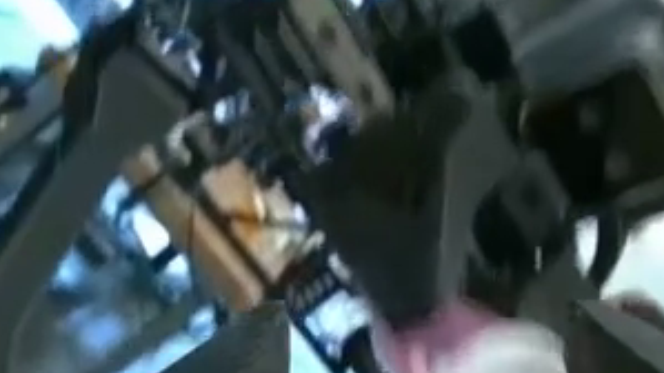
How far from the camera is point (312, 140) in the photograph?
215 mm

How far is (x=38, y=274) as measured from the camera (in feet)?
1.472

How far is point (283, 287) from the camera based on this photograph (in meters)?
1.805

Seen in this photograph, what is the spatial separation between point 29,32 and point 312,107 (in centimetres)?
394.0

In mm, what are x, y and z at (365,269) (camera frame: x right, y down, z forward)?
(8, 20, 168)

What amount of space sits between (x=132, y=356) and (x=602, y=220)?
5.752ft

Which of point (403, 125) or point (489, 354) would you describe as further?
point (403, 125)

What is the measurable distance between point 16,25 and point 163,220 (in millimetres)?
2519

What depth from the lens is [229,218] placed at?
1784 mm

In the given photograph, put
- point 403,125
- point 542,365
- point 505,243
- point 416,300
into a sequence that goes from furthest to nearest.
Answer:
point 505,243 > point 403,125 > point 416,300 > point 542,365

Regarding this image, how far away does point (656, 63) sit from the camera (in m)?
0.214

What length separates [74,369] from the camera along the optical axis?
2.142m

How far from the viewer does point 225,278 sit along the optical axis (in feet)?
5.687

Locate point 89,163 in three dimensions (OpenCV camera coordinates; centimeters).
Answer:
(-14.2, -1.3, 42.9)

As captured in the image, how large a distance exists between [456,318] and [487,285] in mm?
81

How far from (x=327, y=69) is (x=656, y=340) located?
0.465ft

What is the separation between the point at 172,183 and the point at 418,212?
1.616 metres

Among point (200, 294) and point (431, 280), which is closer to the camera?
point (431, 280)

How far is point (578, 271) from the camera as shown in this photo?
215 mm

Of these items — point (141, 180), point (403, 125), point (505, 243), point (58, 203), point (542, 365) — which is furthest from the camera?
point (141, 180)

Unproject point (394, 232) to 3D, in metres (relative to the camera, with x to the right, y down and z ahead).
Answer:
(0.015, 0.011, 0.175)

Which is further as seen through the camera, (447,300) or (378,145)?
(378,145)

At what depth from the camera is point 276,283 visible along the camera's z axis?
5.862 feet
